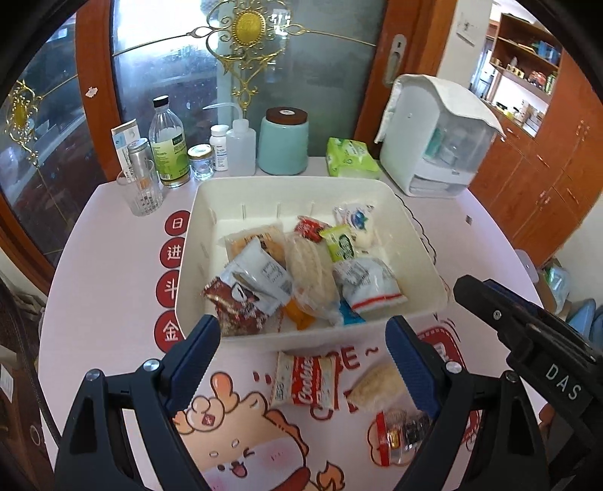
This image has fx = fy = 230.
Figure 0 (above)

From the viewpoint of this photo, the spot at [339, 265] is 308mm away.
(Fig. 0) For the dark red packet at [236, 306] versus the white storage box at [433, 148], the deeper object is the white storage box.
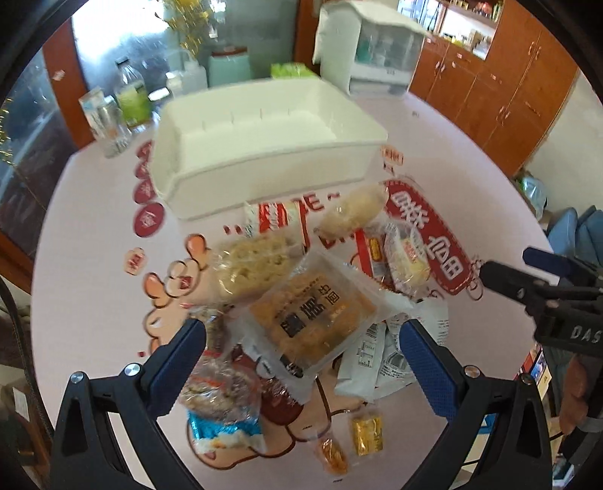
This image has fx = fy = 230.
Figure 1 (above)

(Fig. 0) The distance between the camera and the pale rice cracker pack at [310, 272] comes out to 273mm.
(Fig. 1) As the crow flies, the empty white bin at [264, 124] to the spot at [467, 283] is 458mm.
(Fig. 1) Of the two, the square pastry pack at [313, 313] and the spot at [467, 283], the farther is the spot at [467, 283].
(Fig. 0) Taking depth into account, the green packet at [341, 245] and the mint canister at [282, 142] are 246mm apart.
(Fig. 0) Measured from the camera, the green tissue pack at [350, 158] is 448mm away.
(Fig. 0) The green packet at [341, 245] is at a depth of 344mm.
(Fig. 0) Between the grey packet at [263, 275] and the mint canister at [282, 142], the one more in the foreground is the grey packet.
